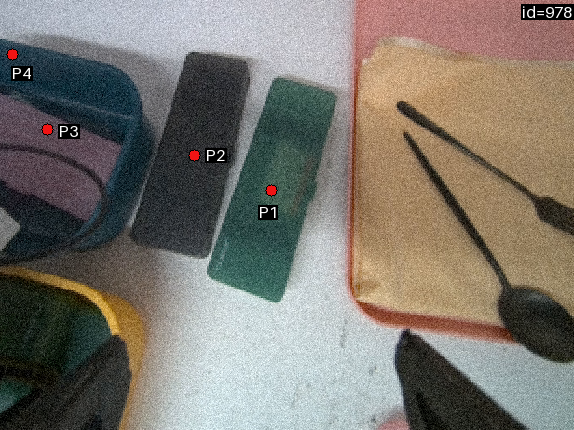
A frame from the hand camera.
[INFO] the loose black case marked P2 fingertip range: 20.2 centimeters
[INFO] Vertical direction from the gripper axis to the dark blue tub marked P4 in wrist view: Up
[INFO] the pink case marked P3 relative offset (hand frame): 21.9 centimeters left / 1.5 centimeters up / 21.4 centimeters forward
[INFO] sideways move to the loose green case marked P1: 0.8 centimeters right
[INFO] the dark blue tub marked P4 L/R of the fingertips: Left
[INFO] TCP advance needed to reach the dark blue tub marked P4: 23.7 centimeters
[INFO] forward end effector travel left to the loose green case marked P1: 17.0 centimeters
